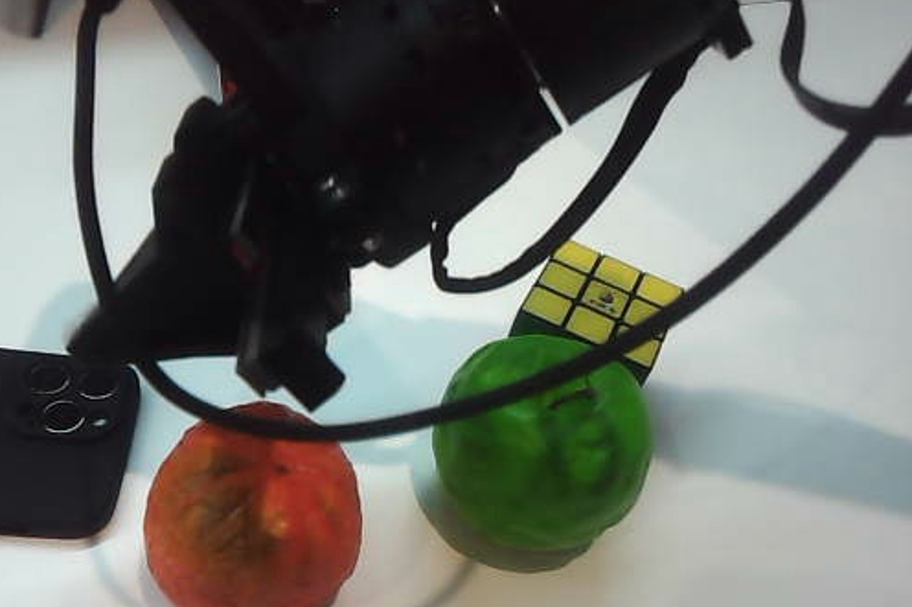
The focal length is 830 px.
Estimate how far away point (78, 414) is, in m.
0.33
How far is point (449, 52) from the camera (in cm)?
19.2
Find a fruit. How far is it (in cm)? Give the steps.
Position in the image: (254, 521)
Edge pixels: (145, 513), (360, 547)
Apparent size = √((360 − 145)² + (547 − 513)²) = 218 px
Real size ≈ 6.9 cm
Distance from the camera = focal length × real size ÷ apparent size = 830 × 6.9 ÷ 218 = 26.3 cm
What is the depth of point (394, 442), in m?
0.35
